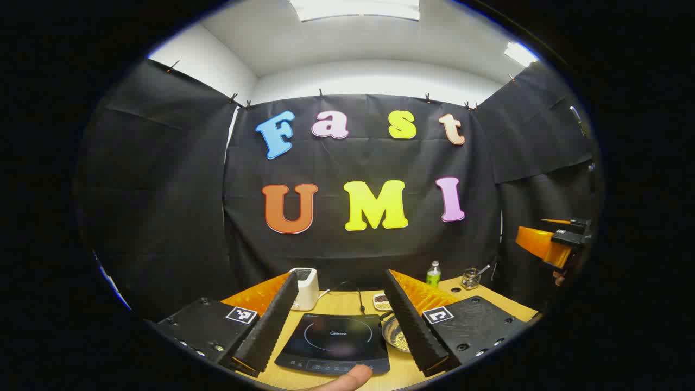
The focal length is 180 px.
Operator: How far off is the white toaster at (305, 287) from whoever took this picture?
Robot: 0.521 m
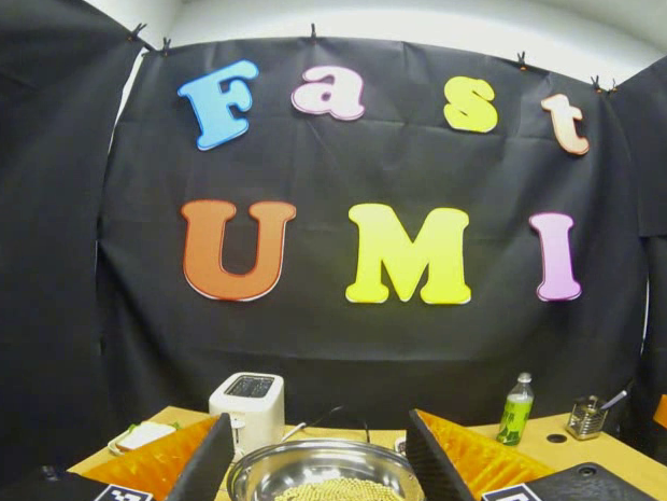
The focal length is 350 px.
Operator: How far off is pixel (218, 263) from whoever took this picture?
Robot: 0.822 m
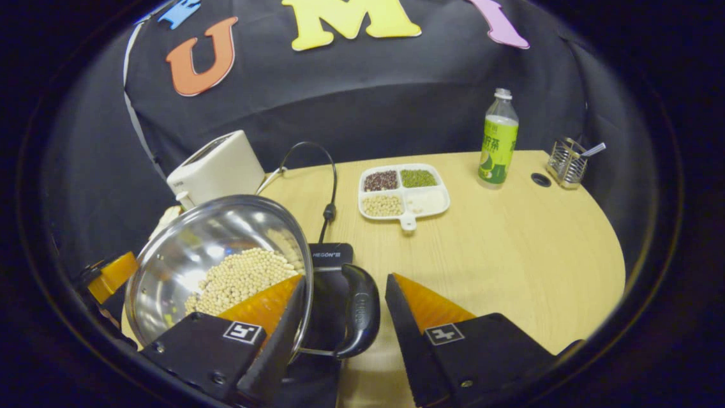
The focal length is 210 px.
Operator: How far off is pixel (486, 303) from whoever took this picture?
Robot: 0.193 m
